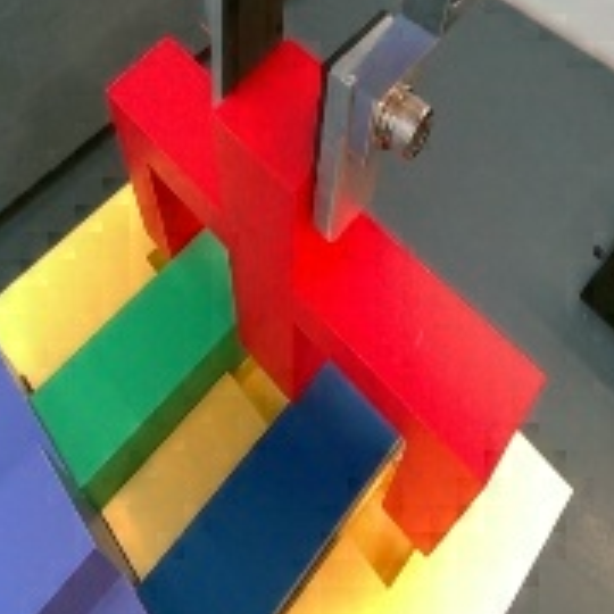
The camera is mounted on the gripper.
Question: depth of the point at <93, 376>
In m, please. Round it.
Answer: Estimated at 0.21 meters.

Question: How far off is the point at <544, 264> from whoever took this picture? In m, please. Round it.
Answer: It's roughly 0.35 meters from the lens.

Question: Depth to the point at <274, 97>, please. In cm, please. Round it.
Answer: It's about 15 centimeters away.

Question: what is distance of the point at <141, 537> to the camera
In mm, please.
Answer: The camera is 214 millimeters from the point at <141, 537>.

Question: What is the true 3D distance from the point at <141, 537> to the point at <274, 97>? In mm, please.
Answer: About 144 millimeters, straight-line.

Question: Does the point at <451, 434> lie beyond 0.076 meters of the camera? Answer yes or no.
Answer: yes

